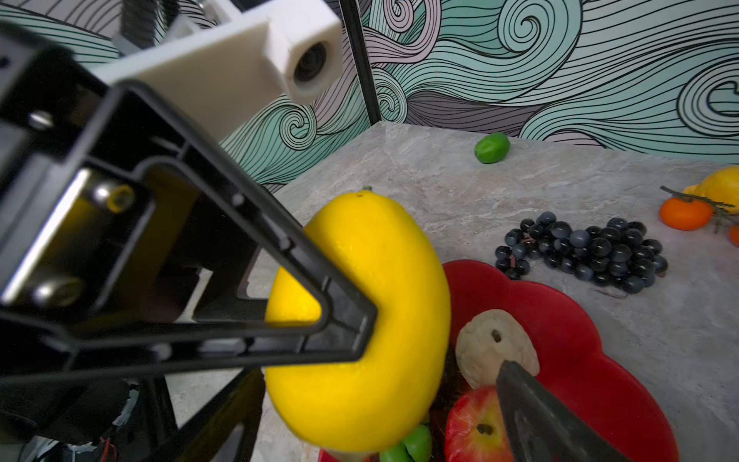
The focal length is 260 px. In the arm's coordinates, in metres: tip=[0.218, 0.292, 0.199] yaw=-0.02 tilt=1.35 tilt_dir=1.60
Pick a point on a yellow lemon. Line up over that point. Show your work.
Yellow lemon: pixel (350, 406)
Going straight down, the gripper lands at: (378, 376)
Offset right in the image ≈ -0.004 m
Offset up in the image ≈ -0.014 m
Image right, in the arm's axes = (cos(yaw), sin(yaw)) = (cos(-0.02), sin(-0.02)) = (1.000, -0.020)
Image up, in the arm's axes = (-sin(yaw), cos(yaw)) = (0.020, 1.000)
Move = offset right × image right + offset up × image up = -0.004 × (1.000, -0.020) + (-0.014) × (0.020, 1.000) = (-0.004, -0.014) m
Target = tip + move = (0.218, 0.292) + (-0.004, -0.014) = (0.214, 0.278) m
Length of the move = √((-0.004)² + (-0.014)²) = 0.015 m
Lined up before the move (within 0.02 m)? 0.015 < 0.02, so yes
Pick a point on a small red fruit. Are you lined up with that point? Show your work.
Small red fruit: pixel (475, 429)
Going straight down, the gripper lands at: (378, 376)
Offset right in the image ≈ 0.042 m
Offset up in the image ≈ 0.017 m (measured parallel to the ground, though from here the point appears below the landing spot)
Image right, in the arm's axes = (cos(yaw), sin(yaw)) = (cos(-0.02), sin(-0.02)) = (1.000, -0.020)
Image up, in the arm's axes = (-sin(yaw), cos(yaw)) = (0.020, 1.000)
Move = offset right × image right + offset up × image up = 0.042 × (1.000, -0.020) + 0.017 × (0.020, 1.000) = (0.042, 0.016) m
Target = tip + move = (0.218, 0.292) + (0.042, 0.016) = (0.260, 0.308) m
Length of the move = √(0.042² + 0.016²) = 0.045 m
Lined up (within 0.02 m)? 0.045 ≥ 0.02, so no
